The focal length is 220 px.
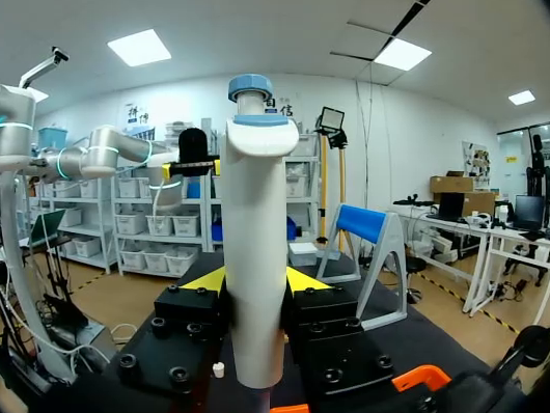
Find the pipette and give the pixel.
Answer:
(255, 207)

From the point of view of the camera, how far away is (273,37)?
5.846ft

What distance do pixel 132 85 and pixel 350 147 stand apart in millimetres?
3302

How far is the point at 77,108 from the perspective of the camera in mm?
2330

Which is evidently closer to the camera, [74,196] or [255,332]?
[255,332]

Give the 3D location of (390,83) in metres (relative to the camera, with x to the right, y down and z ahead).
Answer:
(1.843, -1.841, 2.653)

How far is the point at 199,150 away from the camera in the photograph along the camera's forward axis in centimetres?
45.4

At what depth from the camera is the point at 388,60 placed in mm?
2010

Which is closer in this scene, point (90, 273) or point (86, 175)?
point (86, 175)

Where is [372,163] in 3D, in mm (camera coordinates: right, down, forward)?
(1355, -573, 2791)

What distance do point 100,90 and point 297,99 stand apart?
3079 millimetres

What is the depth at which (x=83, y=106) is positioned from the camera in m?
2.34

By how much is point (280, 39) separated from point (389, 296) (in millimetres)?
2402

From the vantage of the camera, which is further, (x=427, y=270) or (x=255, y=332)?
(x=427, y=270)

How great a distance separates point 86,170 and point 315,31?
7.376 feet

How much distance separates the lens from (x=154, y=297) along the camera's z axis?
1.80 m

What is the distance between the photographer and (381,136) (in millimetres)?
2777

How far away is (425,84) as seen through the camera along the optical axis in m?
2.43
